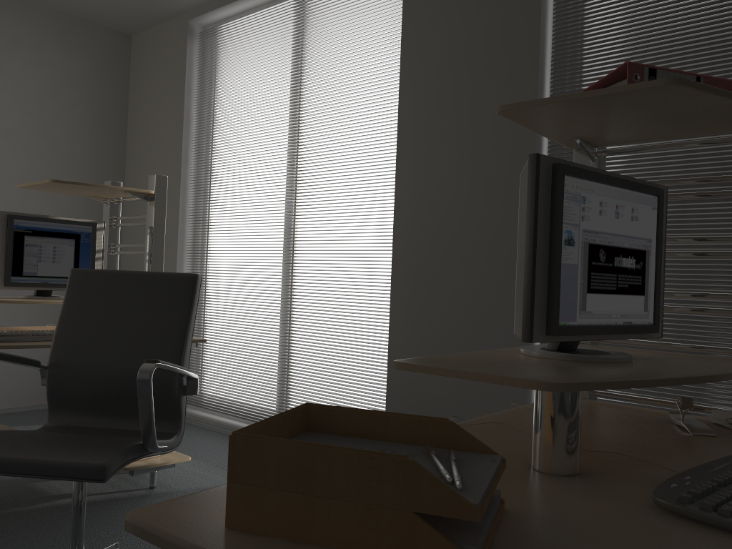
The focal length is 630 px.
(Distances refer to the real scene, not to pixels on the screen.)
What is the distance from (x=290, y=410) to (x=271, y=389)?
3.40 metres

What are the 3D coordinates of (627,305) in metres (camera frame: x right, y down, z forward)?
(0.59, 0.07, 1.44)

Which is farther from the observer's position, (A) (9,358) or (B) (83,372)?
(B) (83,372)

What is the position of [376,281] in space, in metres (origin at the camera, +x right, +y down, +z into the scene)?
(0.06, 0.04, 3.69)

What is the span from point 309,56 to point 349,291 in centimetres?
152

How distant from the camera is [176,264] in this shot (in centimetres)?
468

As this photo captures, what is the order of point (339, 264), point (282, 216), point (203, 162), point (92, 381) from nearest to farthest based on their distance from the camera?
point (92, 381) → point (339, 264) → point (282, 216) → point (203, 162)

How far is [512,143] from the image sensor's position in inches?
116

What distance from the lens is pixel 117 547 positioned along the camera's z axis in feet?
7.35

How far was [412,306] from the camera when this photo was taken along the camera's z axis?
3.29 m

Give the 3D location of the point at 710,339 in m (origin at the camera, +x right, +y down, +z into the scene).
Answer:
(1.33, 0.25, 2.46)

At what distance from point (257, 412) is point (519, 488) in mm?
3343

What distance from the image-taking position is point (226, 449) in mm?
3828

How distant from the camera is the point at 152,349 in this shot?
2178 millimetres

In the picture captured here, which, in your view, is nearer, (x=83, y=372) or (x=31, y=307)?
(x=83, y=372)

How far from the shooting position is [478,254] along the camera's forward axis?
120 inches

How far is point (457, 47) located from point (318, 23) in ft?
4.19

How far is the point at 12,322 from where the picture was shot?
4565 millimetres

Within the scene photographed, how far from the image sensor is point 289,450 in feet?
2.45

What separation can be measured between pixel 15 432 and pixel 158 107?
11.6ft

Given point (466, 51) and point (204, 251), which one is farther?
point (204, 251)

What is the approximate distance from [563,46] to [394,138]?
101cm

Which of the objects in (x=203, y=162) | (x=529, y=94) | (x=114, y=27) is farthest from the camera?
(x=114, y=27)
